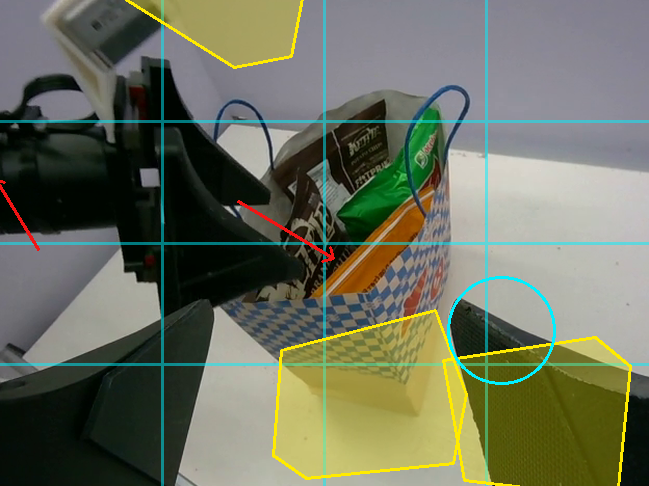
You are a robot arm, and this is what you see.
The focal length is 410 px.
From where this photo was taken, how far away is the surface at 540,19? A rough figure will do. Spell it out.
Fifty-eight centimetres.
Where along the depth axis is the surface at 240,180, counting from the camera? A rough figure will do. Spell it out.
Thirty-one centimetres.
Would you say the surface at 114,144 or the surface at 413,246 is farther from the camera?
The surface at 413,246.
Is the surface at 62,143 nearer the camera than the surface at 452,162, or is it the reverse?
The surface at 62,143.
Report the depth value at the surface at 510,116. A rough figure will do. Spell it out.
Seventy-two centimetres.
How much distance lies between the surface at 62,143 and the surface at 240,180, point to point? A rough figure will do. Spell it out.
Twelve centimetres.
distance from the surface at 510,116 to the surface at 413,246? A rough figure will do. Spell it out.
Fifty-one centimetres.
